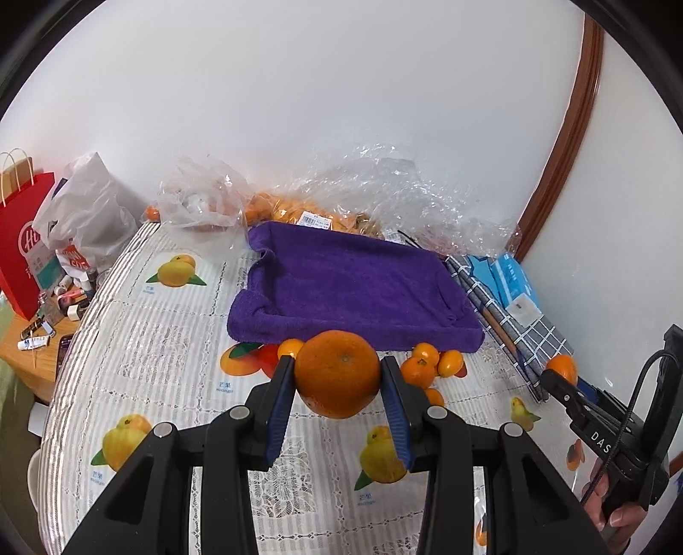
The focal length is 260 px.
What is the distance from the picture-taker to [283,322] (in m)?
0.27

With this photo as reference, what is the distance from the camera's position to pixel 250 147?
1.457 feet

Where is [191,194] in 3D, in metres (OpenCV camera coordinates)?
(-0.195, -0.136, 0.293)

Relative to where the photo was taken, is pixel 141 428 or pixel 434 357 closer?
pixel 141 428

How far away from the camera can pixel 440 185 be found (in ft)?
1.84

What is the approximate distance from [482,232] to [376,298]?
0.44m

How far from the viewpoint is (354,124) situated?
44.9 centimetres

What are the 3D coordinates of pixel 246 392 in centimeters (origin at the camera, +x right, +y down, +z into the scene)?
(-8.9, 9.4, 23.6)

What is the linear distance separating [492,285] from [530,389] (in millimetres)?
237

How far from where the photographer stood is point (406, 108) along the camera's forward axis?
0.43 metres

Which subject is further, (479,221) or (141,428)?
(479,221)

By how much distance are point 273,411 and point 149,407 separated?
7.99 inches

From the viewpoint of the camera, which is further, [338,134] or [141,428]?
[338,134]

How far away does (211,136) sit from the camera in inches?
16.15

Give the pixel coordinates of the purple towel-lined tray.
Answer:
[354,282]

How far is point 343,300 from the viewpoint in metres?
0.37

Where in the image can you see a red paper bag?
[24,239]

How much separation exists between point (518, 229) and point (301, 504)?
864 millimetres

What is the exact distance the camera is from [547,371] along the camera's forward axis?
0.560 feet
